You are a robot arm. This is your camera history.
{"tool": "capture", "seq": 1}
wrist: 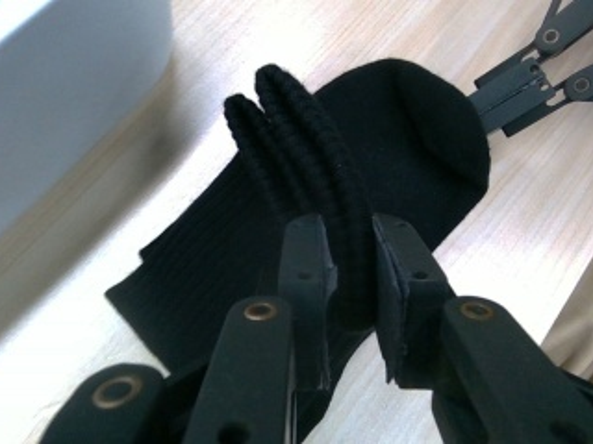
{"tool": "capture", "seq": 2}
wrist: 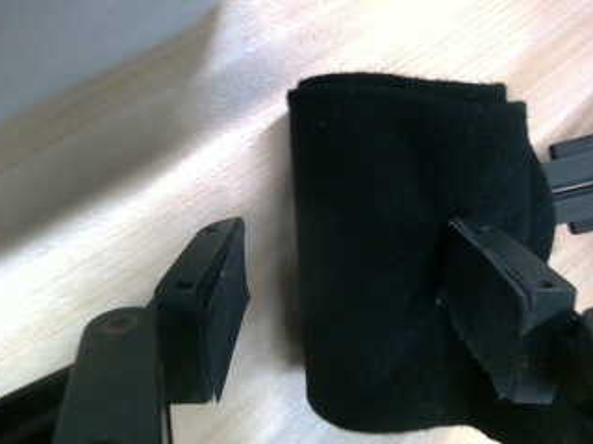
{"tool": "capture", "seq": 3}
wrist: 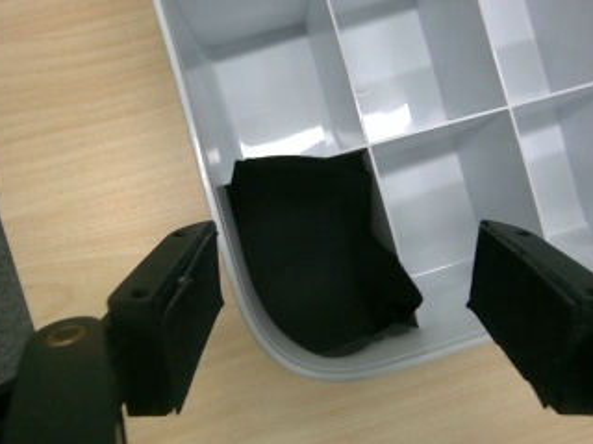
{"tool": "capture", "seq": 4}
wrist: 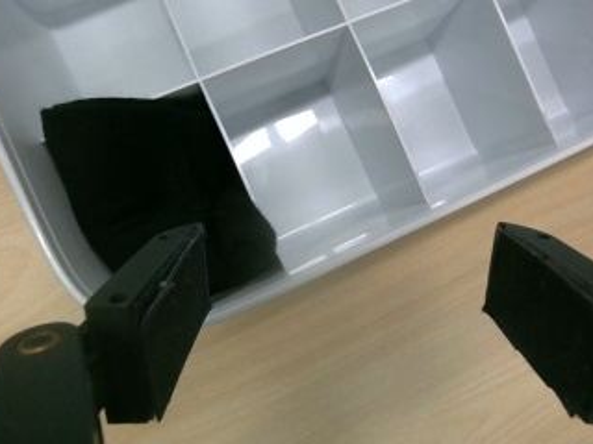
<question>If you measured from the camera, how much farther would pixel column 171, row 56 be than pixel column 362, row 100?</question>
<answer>2.7 centimeters</answer>
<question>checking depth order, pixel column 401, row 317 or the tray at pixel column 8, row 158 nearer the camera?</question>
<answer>the tray at pixel column 8, row 158</answer>
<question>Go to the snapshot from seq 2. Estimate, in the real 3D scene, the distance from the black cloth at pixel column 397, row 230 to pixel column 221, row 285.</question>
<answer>3.9 centimeters</answer>
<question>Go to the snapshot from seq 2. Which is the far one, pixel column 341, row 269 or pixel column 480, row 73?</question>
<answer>pixel column 480, row 73</answer>
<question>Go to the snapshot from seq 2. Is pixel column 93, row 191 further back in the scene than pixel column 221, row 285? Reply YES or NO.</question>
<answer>YES</answer>
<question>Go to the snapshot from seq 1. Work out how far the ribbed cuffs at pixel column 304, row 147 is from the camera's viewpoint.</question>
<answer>12.0 centimeters</answer>
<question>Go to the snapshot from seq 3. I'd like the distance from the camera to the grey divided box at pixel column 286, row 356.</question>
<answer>13.3 centimeters</answer>
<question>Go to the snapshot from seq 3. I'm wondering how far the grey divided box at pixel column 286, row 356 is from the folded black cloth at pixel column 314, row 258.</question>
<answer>4.4 centimeters</answer>
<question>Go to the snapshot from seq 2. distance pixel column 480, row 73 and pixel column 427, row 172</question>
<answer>8.4 centimeters</answer>
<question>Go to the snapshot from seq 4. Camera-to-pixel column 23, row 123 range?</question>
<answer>13.5 centimeters</answer>
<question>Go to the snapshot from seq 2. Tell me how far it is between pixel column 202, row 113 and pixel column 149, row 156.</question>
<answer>1.8 centimeters</answer>
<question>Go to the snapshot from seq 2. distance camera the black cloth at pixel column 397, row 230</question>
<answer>8.7 centimeters</answer>
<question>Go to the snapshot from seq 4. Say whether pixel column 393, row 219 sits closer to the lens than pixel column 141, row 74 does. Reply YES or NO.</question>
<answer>YES</answer>
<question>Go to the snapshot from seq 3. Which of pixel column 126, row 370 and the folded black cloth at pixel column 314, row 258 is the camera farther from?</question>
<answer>the folded black cloth at pixel column 314, row 258</answer>
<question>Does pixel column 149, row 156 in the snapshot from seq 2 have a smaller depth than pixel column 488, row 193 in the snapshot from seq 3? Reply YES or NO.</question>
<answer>YES</answer>
